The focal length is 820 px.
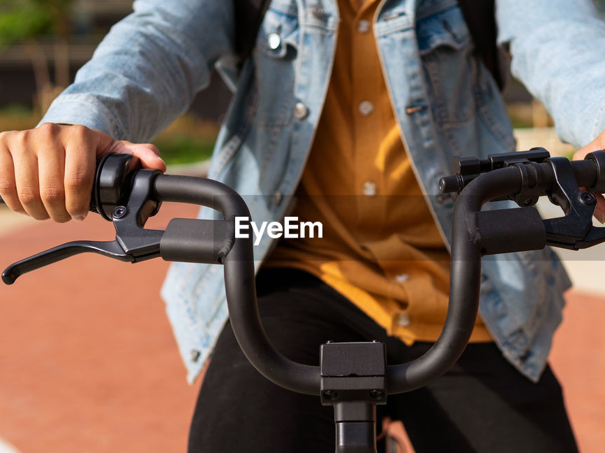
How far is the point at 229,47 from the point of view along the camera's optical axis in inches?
67.3

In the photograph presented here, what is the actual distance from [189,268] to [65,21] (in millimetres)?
22930

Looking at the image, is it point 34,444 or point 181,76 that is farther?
point 34,444

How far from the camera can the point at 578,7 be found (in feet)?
5.05

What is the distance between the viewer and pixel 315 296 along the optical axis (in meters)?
1.54

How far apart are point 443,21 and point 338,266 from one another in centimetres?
55

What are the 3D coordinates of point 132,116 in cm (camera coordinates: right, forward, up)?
(-28, 139, 18)

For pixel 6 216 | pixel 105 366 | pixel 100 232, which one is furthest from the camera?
pixel 6 216

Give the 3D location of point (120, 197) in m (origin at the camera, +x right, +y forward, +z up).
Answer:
(-0.23, 1.06, 0.04)

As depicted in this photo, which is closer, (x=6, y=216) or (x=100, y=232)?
(x=100, y=232)

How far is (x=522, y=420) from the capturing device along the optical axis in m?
1.51

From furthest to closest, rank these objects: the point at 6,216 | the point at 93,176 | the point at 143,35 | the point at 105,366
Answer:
the point at 6,216, the point at 105,366, the point at 143,35, the point at 93,176

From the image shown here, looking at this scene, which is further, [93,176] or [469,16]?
[469,16]

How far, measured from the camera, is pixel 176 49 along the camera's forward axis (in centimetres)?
155

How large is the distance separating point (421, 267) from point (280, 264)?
0.89ft

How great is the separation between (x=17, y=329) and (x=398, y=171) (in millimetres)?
4826

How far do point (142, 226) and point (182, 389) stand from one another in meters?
3.59

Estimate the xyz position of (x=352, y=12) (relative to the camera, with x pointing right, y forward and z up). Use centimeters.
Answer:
(10, 166, 43)

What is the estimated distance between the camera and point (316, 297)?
154 centimetres

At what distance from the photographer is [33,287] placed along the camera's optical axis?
23.6 feet

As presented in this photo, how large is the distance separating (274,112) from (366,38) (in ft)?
0.77

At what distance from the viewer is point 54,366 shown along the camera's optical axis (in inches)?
196

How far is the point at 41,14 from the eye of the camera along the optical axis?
22.9 meters
